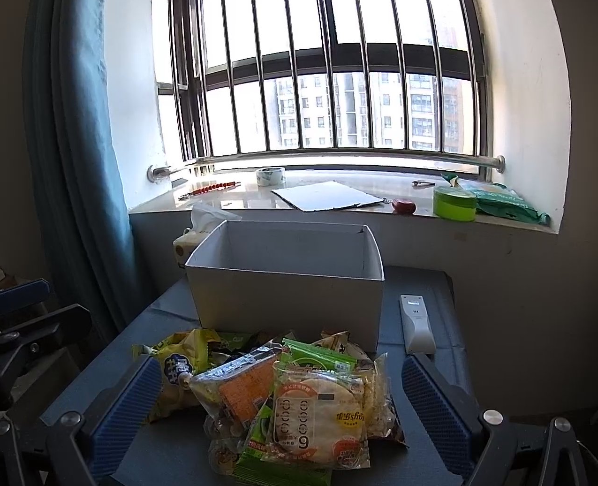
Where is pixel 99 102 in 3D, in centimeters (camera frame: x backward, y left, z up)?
(-58.0, 52.6, 40.4)

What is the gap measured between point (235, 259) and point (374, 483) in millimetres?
505

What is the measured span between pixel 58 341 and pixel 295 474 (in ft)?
0.62

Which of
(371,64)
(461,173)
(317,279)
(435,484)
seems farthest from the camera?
(461,173)

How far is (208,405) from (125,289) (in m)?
0.66

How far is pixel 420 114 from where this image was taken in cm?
87.1

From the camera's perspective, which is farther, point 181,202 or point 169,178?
point 169,178

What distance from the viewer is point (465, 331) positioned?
2.078 ft

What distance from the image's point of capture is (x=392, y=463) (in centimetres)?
22.2

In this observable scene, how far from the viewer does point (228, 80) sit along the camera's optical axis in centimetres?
97.5

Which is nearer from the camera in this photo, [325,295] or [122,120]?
[325,295]

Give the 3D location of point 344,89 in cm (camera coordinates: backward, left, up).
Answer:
(-91.1, -16.6, 54.3)

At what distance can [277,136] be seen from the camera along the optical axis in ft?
3.44

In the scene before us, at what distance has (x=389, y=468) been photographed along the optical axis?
21.7cm

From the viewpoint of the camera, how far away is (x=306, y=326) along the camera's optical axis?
394 mm

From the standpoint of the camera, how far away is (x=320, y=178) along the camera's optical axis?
0.97m

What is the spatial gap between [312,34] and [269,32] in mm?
158

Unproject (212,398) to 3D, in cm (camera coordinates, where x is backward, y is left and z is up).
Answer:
(-24.0, 8.2, -14.8)

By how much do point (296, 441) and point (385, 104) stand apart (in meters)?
1.00

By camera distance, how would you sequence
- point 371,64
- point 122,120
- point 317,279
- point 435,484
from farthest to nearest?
point 371,64
point 122,120
point 317,279
point 435,484

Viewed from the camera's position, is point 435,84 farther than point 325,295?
Yes

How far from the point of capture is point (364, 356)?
0.31 meters

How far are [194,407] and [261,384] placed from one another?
10.9 cm
